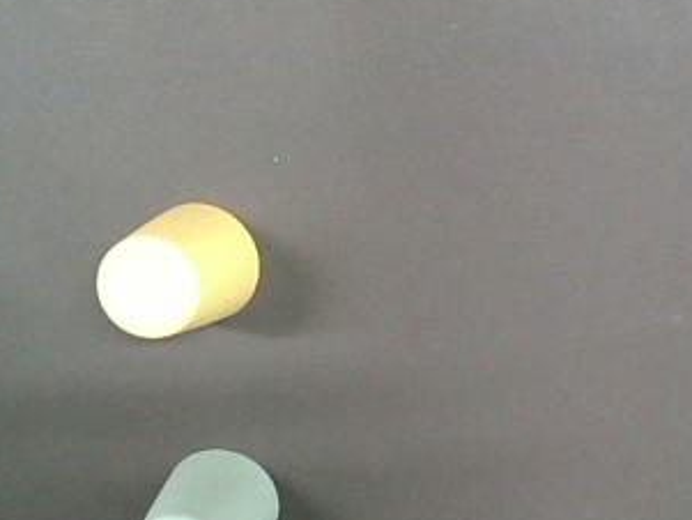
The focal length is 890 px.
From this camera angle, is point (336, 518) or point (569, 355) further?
point (336, 518)

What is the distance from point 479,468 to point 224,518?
165 mm

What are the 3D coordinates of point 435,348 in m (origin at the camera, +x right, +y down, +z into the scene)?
(0.059, 0.057, 0.574)

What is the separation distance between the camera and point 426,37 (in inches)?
21.33

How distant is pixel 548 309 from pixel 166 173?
254mm

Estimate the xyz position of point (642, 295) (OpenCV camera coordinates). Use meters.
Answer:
(0.188, 0.022, 0.545)

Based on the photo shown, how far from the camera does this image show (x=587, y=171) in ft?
1.764

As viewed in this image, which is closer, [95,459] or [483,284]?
[483,284]

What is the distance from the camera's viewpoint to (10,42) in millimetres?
587

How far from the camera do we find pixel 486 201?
21.74 inches

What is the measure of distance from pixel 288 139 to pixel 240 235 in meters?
0.067

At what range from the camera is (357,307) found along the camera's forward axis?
57.8 cm

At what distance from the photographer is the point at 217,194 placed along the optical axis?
1.907 ft

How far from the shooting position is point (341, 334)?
58.3cm

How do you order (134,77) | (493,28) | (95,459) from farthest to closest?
(95,459) → (134,77) → (493,28)

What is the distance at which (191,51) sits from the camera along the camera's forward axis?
56.8cm

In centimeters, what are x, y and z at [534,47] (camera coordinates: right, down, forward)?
(11.4, -12.8, 53.1)

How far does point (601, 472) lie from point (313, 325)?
0.699 ft

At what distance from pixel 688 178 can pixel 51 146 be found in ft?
1.301

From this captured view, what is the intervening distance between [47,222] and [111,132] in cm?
7.2

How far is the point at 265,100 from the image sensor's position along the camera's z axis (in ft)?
1.855

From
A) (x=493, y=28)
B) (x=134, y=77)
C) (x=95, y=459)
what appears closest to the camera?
(x=493, y=28)

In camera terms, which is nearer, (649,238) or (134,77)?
(649,238)
